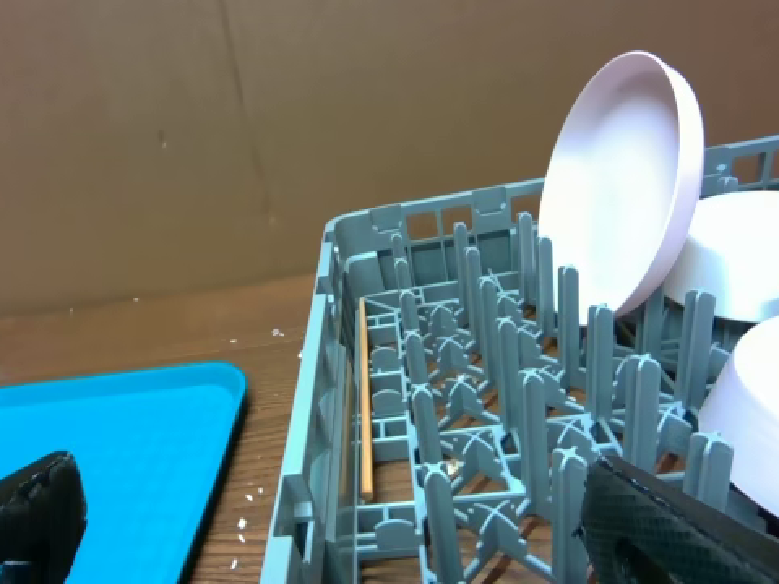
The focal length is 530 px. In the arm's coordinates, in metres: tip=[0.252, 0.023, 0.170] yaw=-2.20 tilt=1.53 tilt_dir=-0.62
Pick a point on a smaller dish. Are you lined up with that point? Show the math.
Smaller dish: pixel (778, 407)
Spot straight below the gripper: below the image
Offset right in the image ≈ 0.165 m
Offset up in the image ≈ 0.101 m
Image right, in the arm's axes = (cos(yaw), sin(yaw)) = (cos(-2.20), sin(-2.20)) = (-0.589, -0.808)
Image up, in the arm's axes = (-sin(yaw), cos(yaw)) = (0.808, -0.589)
Move = offset right * image right + offset up * image up = 0.165 * (-0.589, -0.808) + 0.101 * (0.808, -0.589) = (-0.016, -0.193) m
New position = tip + move = (0.252, 0.023) + (-0.016, -0.193) = (0.236, -0.170) m
Length of the move = sqrt((-0.016)^2 + (-0.193)^2) = 0.194 m
Lined up (within 0.02 m)? 0.194 >= 0.02, so no
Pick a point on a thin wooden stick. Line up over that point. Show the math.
Thin wooden stick: pixel (362, 317)
Spot straight below the gripper: below the image
Offset right in the image ≈ -0.008 m
Offset up in the image ≈ 0.351 m
Image right, in the arm's axes = (cos(yaw), sin(yaw)) = (cos(-2.20), sin(-2.20)) = (-0.589, -0.808)
Image up, in the arm's axes = (-sin(yaw), cos(yaw)) = (0.808, -0.589)
Move = offset right * image right + offset up * image up = -0.008 * (-0.589, -0.808) + 0.351 * (0.808, -0.589) = (0.288, -0.200) m
New position = tip + move = (0.252, 0.023) + (0.288, -0.200) = (0.540, -0.177) m
Length of the move = sqrt(0.288^2 + (-0.200)^2) = 0.351 m
Lined up to begin with (within 0.02 m)? 0.351 >= 0.02, so no
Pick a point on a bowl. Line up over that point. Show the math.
Bowl: pixel (625, 164)
Spot straight below the gripper: below the image
Offset right in the image ≈ 0.198 m
Offset up in the image ≈ 0.301 m
Image right, in the arm's axes = (cos(yaw), sin(yaw)) = (cos(-2.20), sin(-2.20)) = (-0.589, -0.808)
Image up, in the arm's axes = (-sin(yaw), cos(yaw)) = (0.808, -0.589)
Move = offset right * image right + offset up * image up = 0.198 * (-0.589, -0.808) + 0.301 * (0.808, -0.589) = (0.127, -0.337) m
New position = tip + move = (0.252, 0.023) + (0.127, -0.337) = (0.379, -0.314) m
Length of the move = sqrt(0.127^2 + (-0.337)^2) = 0.360 m
Lined up to begin with (within 0.02 m)? 0.360 >= 0.02, so no
